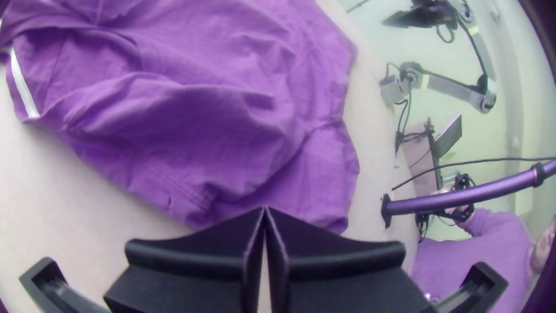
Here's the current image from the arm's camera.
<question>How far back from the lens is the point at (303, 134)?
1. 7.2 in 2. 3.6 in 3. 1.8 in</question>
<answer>1</answer>
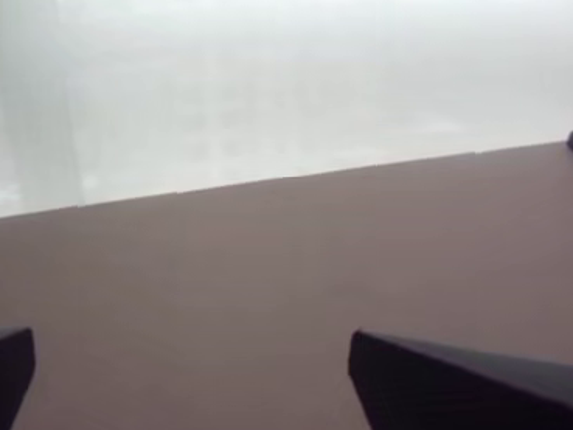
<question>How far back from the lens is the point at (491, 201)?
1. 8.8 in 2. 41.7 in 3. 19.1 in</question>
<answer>3</answer>
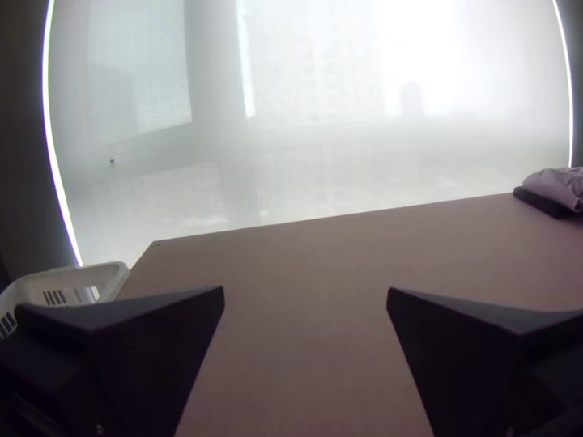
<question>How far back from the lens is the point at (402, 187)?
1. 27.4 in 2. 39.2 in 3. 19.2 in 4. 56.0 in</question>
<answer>1</answer>
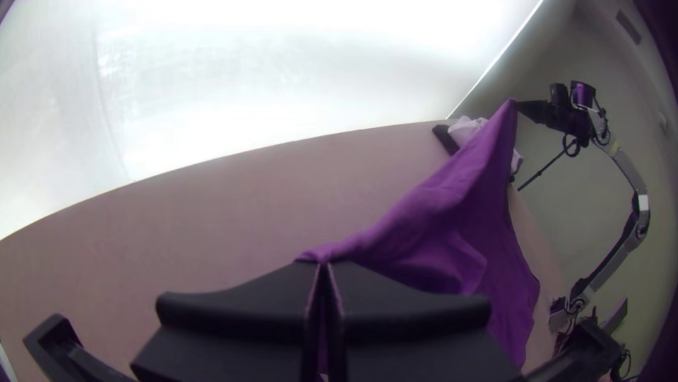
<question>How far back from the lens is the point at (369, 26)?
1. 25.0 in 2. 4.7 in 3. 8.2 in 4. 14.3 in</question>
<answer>4</answer>
